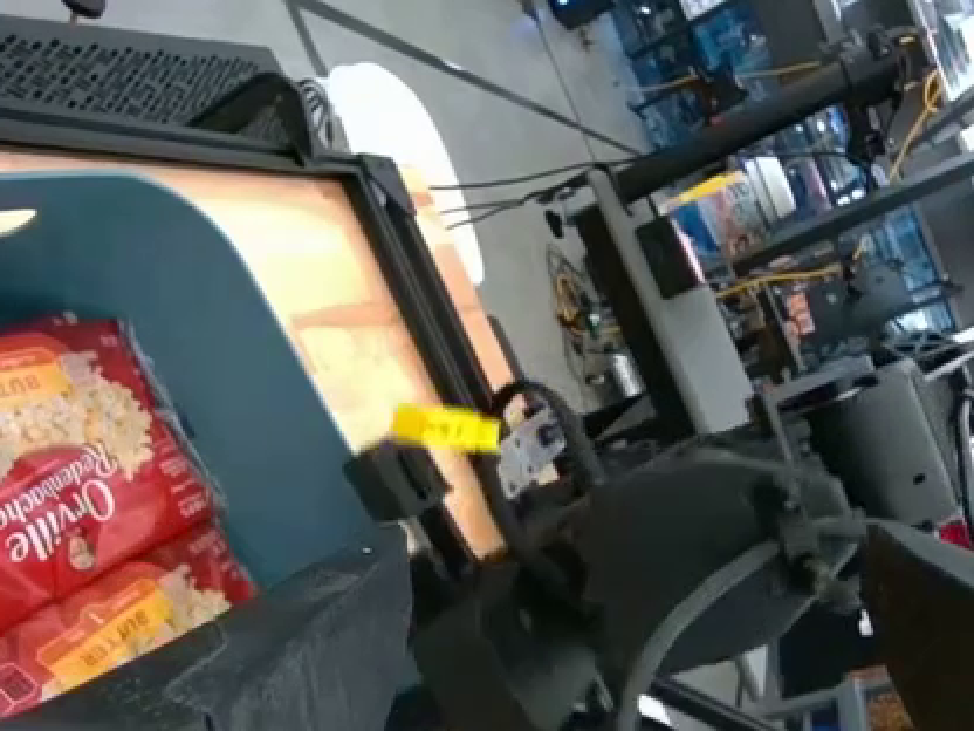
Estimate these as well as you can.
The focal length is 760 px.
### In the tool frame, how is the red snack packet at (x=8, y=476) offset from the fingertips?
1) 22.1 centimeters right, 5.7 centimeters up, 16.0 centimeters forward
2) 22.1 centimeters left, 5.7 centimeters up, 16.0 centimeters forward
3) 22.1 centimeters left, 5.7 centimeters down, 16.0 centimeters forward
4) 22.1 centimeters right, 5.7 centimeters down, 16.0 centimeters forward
3

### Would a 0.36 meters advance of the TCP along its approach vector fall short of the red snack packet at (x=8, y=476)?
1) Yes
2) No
2

